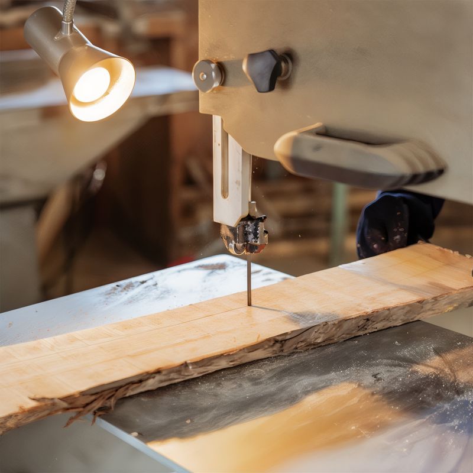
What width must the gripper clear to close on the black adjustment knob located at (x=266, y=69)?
~1.7 inches
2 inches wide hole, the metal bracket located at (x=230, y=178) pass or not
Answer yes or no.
yes
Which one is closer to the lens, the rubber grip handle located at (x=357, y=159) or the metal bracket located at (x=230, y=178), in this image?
the rubber grip handle
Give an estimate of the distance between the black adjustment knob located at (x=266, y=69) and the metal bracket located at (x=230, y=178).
~6.8 inches
